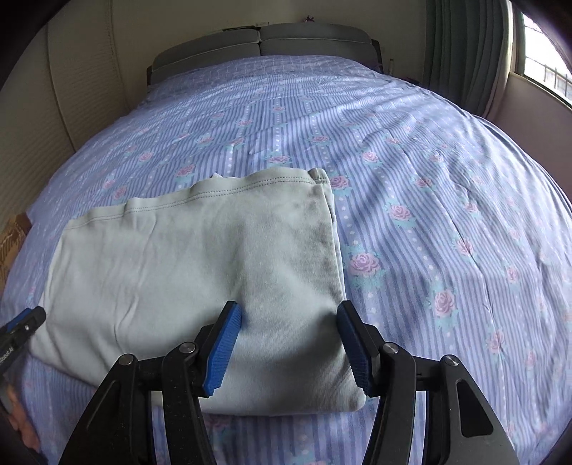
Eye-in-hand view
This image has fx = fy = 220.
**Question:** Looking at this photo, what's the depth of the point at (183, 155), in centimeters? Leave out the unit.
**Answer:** 24.9

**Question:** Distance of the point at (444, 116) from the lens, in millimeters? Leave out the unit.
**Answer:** 369

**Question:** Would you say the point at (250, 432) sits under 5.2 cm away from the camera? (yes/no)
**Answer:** No

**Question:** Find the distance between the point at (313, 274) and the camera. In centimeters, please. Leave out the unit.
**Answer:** 13.4

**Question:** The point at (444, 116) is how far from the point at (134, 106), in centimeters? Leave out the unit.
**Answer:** 247.3

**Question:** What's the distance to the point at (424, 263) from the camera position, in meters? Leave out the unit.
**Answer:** 0.139

